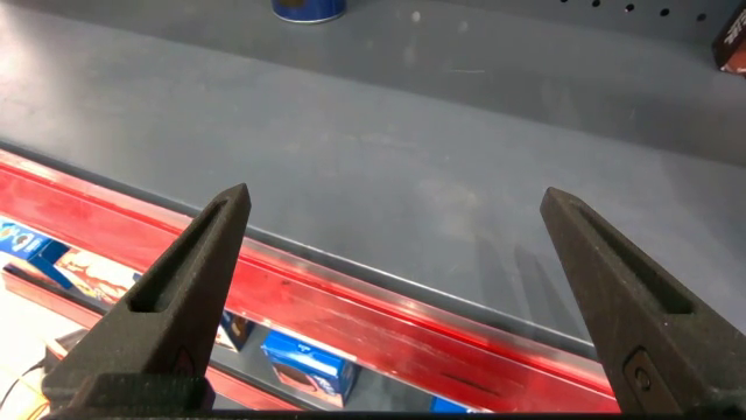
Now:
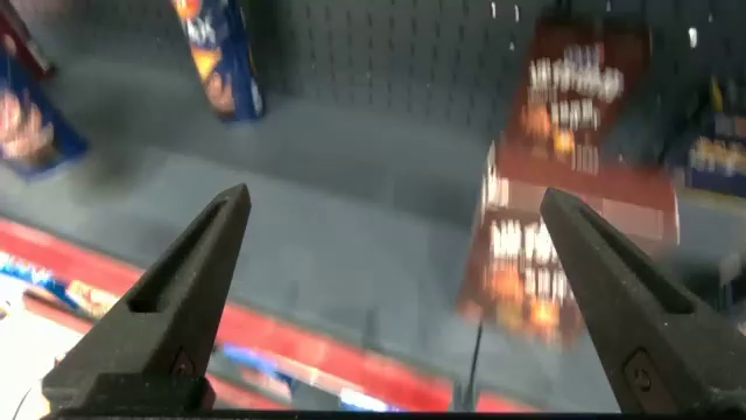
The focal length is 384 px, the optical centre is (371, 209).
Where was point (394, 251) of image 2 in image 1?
[389, 73]
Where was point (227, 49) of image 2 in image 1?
out of view
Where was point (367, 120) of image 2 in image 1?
out of view
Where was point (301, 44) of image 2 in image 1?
out of view
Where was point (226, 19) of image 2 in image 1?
out of view
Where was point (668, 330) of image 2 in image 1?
on the gripper
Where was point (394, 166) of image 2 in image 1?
out of view
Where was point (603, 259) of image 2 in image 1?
on the gripper
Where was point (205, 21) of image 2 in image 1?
out of view
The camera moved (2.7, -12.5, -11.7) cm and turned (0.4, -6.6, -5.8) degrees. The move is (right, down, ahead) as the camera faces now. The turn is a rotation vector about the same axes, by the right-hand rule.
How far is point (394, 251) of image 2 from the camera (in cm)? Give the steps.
Match in image 1: (389, 73)
Lens distortion: small
Without the rotation = (389, 73) rotated by (-0.4, 6.6, 5.8) degrees = (447, 79)
Shift in y = 79 - 251 = -172 px
Pixels from centre = 79 - 209 = -130 px
Depth = (focal length * move down - pixels from centre * move ahead) / shift = (384 * (-12.5) - (-130) * (-11.7)) / (-172) = (-4800 - 1521) / (-172) = -6321 / (-172) = 36.8 cm
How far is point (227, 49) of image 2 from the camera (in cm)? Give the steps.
Match in image 1: out of view, so can't triangulate
Estimated depth ~ 37.5 cm
